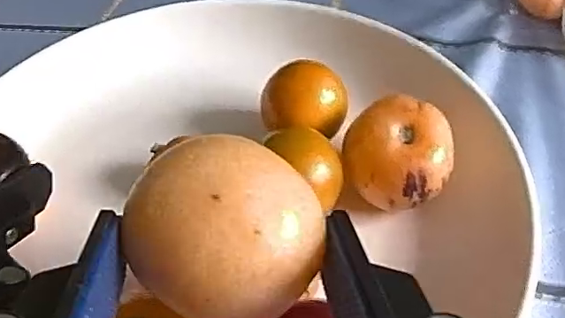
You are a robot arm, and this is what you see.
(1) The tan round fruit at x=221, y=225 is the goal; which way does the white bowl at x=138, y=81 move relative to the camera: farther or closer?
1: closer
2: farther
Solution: 1
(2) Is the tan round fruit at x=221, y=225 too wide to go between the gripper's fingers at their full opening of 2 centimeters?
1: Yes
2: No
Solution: 1
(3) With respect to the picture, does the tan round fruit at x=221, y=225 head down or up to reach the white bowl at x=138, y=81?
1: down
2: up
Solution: 2
